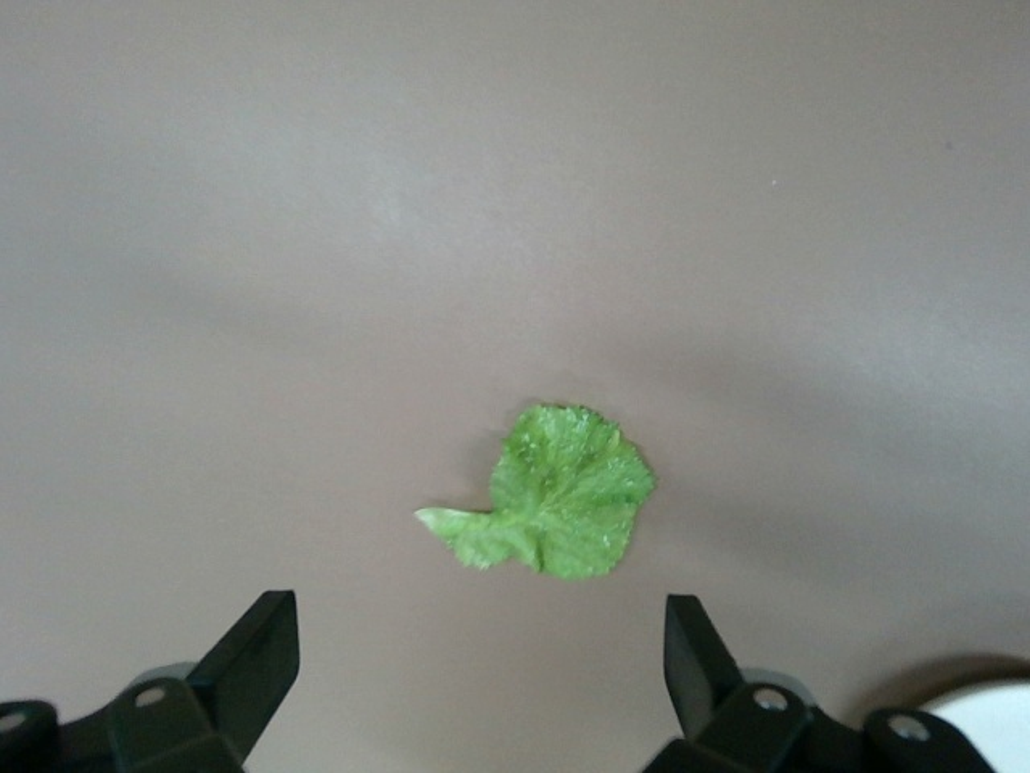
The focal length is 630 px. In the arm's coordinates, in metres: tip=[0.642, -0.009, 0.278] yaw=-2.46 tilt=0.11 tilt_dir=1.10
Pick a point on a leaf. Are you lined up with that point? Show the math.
Leaf: pixel (570, 483)
Going straight down, the gripper lands at: (546, 428)
Gap right in the picture: about 0.016 m
Gap up in the picture: about -0.040 m
Picture right, in the arm's axes = (cos(yaw), sin(yaw)) = (cos(-2.46), sin(-2.46)) = (-0.777, -0.630)
Picture up, in the arm's axes = (-sin(yaw), cos(yaw)) = (0.630, -0.777)
Move = gap right * picture right + gap up * picture up = 0.016 * (-0.777, -0.630) + (-0.040) * (0.630, -0.777) = (-0.038, 0.021) m
New position = tip + move = (0.642, -0.009) + (-0.038, 0.021) = (0.604, 0.012) m
Length of the move = sqrt((-0.038)^2 + 0.021^2) = 0.043 m
Lined up (within 0.02 m)? 0.043 >= 0.02, so no
